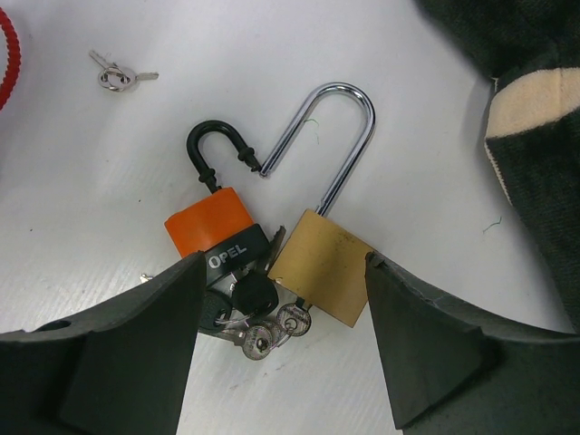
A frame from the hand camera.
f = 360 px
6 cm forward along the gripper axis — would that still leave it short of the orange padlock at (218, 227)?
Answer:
no
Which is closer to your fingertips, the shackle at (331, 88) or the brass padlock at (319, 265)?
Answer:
brass padlock
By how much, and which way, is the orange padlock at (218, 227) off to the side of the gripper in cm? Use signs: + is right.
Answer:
-3.5
